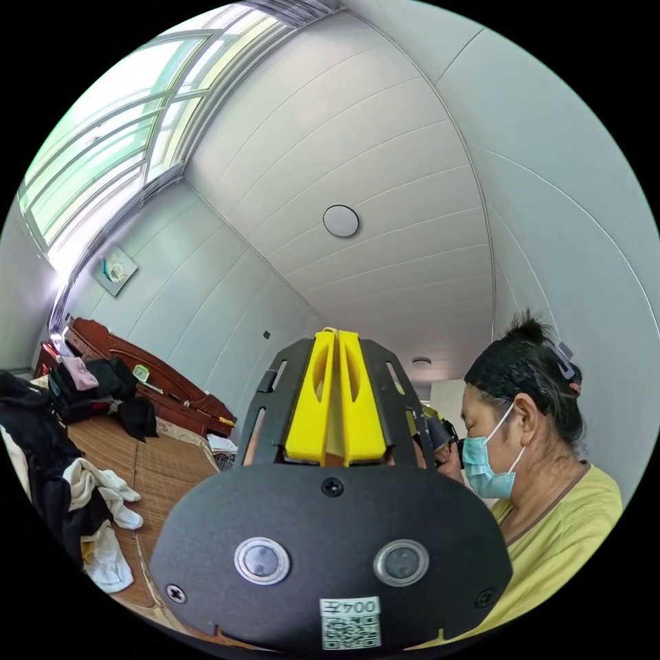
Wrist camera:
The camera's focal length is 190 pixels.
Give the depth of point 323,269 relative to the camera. Its depth is about 2.683 m.
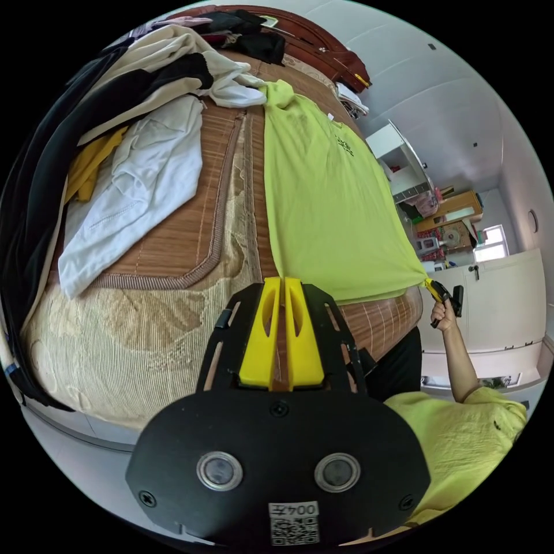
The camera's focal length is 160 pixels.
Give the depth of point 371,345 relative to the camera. Its depth is about 0.298 m.
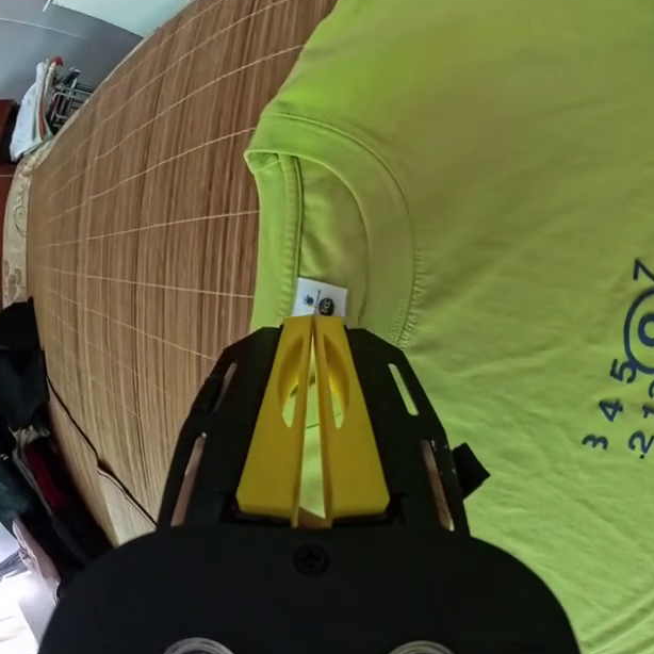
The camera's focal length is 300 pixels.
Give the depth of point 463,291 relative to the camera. Its depth is about 0.144 m.
